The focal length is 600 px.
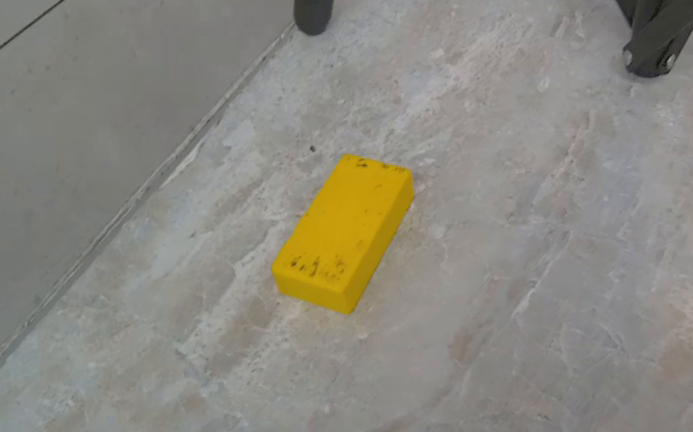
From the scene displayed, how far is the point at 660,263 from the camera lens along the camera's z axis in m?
0.21

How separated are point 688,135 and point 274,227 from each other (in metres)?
0.18

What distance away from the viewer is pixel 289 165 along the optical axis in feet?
0.93

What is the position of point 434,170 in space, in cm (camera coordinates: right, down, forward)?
(4.0, -1.8, 26.4)

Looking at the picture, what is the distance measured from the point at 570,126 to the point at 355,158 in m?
0.10

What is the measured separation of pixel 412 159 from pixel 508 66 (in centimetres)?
7.5

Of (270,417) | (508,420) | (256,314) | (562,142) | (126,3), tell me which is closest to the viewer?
(508,420)

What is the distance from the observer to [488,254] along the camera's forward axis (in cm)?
22.9

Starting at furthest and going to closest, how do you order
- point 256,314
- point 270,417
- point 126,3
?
point 126,3, point 256,314, point 270,417

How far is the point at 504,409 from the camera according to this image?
7.39 inches

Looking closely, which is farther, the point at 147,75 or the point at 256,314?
the point at 147,75

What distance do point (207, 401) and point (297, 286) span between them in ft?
0.15

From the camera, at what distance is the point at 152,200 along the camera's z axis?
0.28m

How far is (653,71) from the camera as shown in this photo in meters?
0.26

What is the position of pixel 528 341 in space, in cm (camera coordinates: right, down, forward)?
(6.4, 4.2, 20.2)

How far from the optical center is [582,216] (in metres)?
0.23

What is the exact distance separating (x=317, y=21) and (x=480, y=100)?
98 millimetres

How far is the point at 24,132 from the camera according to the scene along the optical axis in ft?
0.99

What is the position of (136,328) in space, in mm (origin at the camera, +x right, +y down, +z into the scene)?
(-72, 40, 242)

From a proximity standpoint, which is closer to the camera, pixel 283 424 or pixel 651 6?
pixel 283 424

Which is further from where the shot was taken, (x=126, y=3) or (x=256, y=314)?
(x=126, y=3)

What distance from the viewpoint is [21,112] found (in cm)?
30.0

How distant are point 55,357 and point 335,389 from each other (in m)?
0.10
